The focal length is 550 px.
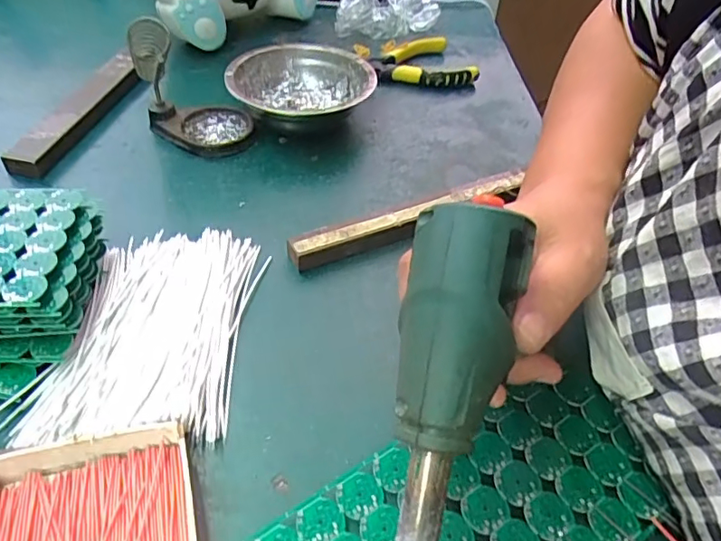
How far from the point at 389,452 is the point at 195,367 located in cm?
11.3

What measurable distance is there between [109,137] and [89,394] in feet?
0.797

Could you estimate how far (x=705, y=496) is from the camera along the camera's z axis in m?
0.216

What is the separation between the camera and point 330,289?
359 millimetres

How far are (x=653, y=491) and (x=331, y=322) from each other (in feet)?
0.614

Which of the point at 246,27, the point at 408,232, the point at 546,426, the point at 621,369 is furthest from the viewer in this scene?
the point at 246,27

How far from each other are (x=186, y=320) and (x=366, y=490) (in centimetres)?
14.2

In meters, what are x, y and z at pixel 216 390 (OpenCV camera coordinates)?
(-0.079, 0.066, 0.294)

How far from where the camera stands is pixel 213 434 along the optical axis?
0.277 m

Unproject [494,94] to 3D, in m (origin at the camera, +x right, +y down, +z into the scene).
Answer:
(0.125, -0.165, 0.522)

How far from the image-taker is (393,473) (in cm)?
26.5

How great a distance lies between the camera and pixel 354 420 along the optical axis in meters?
0.294

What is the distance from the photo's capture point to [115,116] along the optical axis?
448 millimetres

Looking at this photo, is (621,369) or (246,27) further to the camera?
(246,27)

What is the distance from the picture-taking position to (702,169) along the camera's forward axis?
21.9 centimetres

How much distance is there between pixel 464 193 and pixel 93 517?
0.997 feet

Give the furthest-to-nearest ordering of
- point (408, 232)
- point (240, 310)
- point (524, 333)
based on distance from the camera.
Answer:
point (408, 232) → point (240, 310) → point (524, 333)

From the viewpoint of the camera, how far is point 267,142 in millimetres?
452

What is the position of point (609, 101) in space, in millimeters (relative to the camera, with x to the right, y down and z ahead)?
(139, -95, 318)

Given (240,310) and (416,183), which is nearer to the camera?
(240,310)

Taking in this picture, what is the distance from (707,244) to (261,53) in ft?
1.211

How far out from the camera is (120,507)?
23.8 centimetres

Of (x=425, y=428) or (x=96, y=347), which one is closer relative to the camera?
(x=425, y=428)
